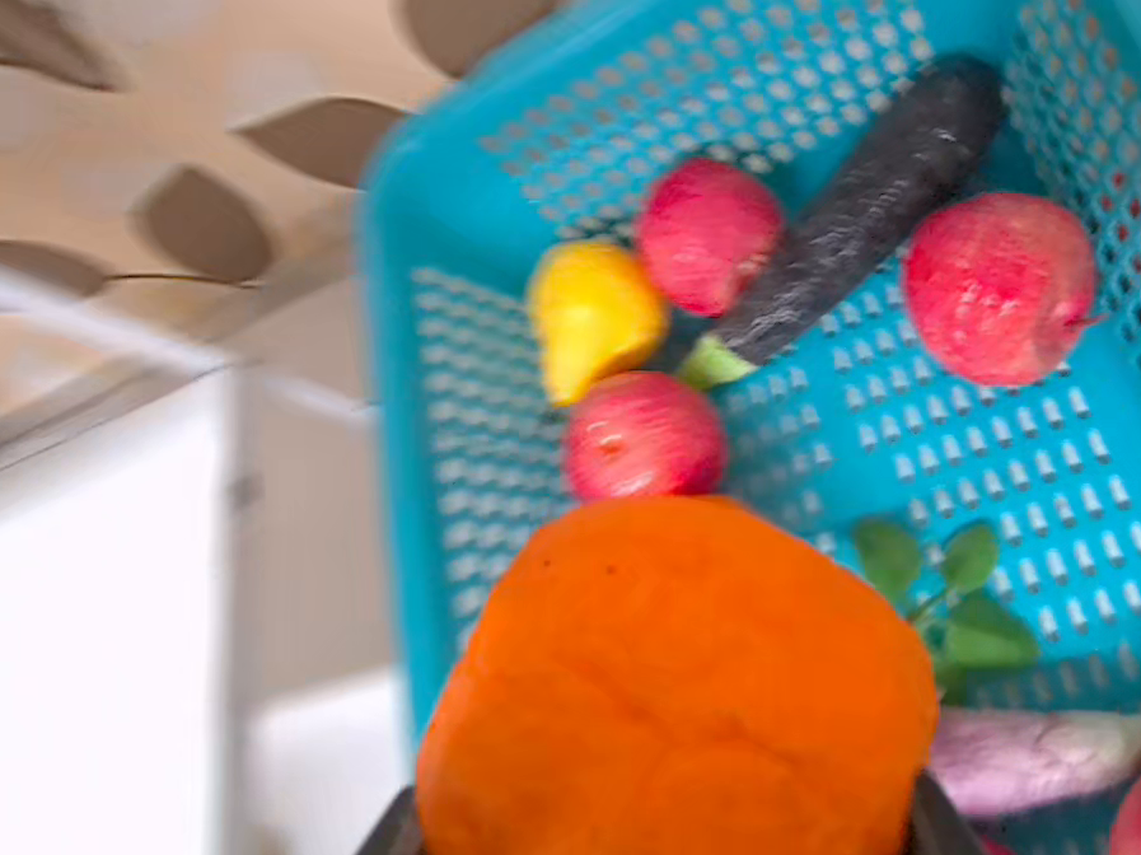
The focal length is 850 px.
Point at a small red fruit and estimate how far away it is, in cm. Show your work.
Location: (644, 438)
Endpoints: (564, 439), (723, 429)
Span in pixels = sqrt((723 - 564)**2 + (439 - 429)**2) = 159 px
True span ~ 5.9 cm
Depth = focal length * true span / span in pixels = 850 * 5.9 / 159 = 31.5 cm
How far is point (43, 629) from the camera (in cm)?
24.6
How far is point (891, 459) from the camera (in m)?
0.317
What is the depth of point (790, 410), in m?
0.339
